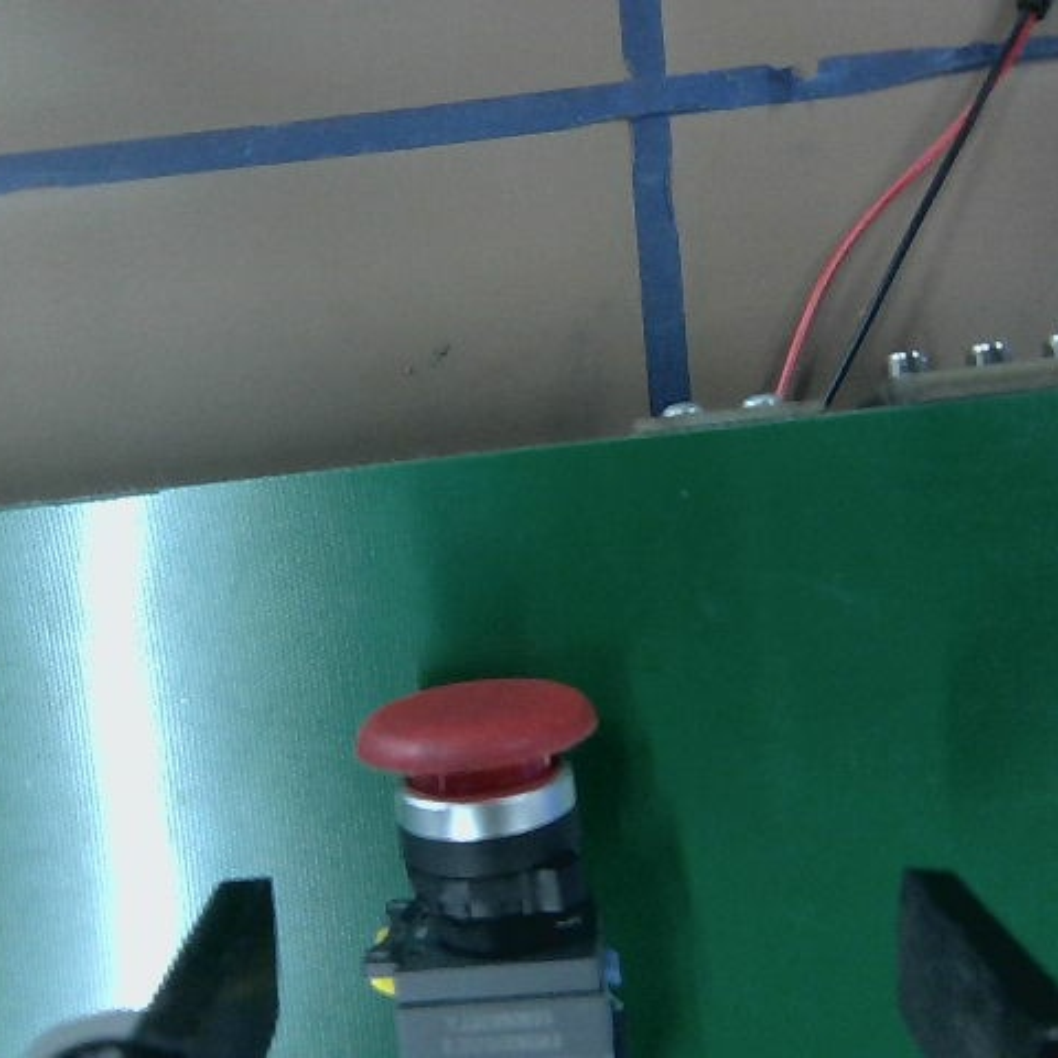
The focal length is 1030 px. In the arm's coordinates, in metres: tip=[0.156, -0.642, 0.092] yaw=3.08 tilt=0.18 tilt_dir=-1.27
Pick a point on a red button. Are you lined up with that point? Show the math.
Red button: pixel (483, 737)
Spot straight below the gripper: (580, 877)
Gap right in the picture ≈ -0.015 m
Gap up in the picture ≈ 0.024 m
Picture right, in the arm's axes = (cos(yaw), sin(yaw)) = (cos(3.08), sin(3.08)) = (-0.998, 0.062)
Picture up, in the arm's axes = (-sin(yaw), cos(yaw)) = (-0.062, -0.998)
Move = gap right × picture right + gap up × picture up = -0.015 × (-0.998, 0.062) + 0.024 × (-0.062, -0.998) = (0.013, -0.025) m
New position = tip + move = (0.156, -0.642) + (0.013, -0.025) = (0.169, -0.667) m
Distance to move = √(0.013² + (-0.025)²) = 0.028 m
Lined up (within 0.02 m)? 0.028 ≥ 0.02, so no
